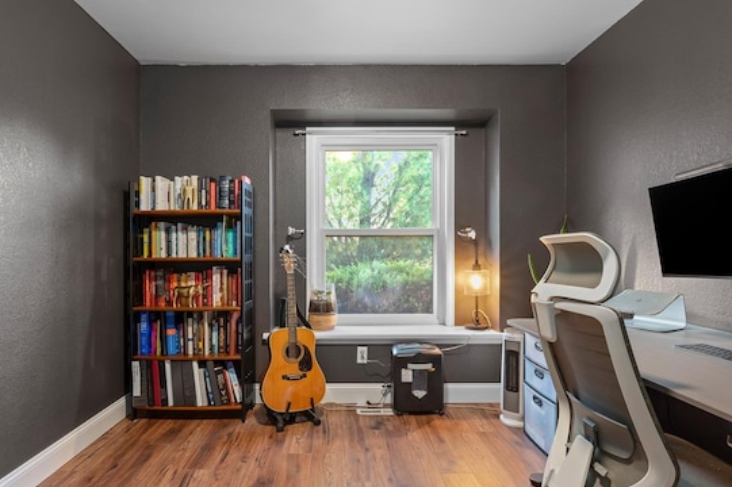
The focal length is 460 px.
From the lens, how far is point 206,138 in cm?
333

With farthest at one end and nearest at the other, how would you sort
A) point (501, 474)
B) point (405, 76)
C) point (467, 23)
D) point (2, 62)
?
point (405, 76) → point (467, 23) → point (501, 474) → point (2, 62)

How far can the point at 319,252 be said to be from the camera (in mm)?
3675

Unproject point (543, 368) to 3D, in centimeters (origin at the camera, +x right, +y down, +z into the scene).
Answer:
(99, 70, 260)

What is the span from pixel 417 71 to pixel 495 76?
0.58 meters

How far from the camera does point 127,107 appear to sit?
3108 millimetres

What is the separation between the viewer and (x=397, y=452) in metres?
2.54

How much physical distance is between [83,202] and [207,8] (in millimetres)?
1318

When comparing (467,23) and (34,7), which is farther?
(467,23)

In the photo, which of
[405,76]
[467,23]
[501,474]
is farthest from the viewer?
[405,76]

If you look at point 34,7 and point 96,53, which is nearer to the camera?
point 34,7

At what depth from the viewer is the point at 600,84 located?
306 cm

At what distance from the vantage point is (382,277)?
374 cm

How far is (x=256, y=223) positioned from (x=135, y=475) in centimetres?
177

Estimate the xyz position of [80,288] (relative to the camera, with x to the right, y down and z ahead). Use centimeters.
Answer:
(-163, 26, 251)

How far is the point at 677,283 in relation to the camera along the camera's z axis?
2.39m

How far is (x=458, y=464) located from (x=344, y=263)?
1.78 metres

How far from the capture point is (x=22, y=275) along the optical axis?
203 centimetres

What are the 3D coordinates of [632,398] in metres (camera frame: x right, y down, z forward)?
(0.65, 0.38, 1.15)

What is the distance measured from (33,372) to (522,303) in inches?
121

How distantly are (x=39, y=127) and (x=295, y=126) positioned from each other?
183 centimetres

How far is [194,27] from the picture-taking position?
9.18 ft

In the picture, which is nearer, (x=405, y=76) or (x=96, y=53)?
(x=96, y=53)
